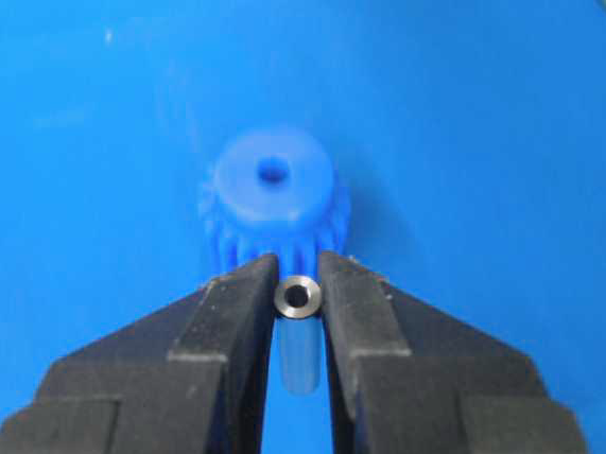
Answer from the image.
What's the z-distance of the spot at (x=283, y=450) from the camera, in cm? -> Estimated at 27.8 cm.
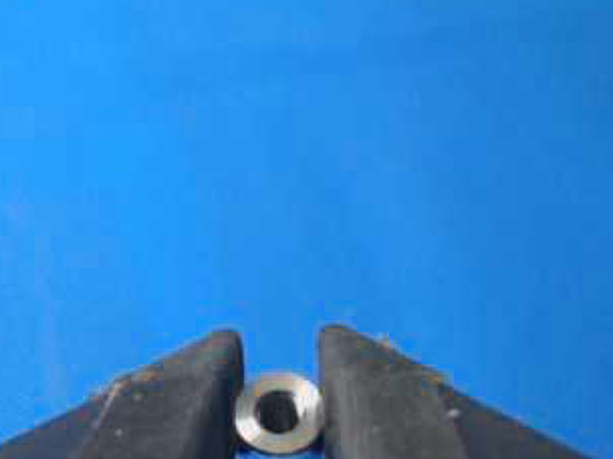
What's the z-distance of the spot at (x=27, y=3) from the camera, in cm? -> Estimated at 34.9 cm.
